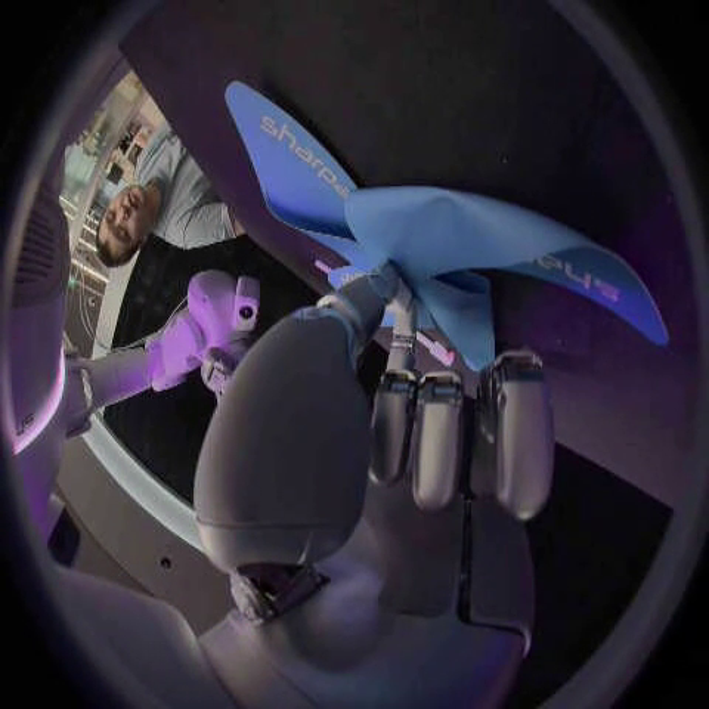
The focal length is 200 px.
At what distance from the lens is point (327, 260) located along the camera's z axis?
27.2 centimetres

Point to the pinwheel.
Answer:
(460, 238)

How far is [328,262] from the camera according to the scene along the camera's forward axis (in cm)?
27.0

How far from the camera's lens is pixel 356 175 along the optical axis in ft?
0.307
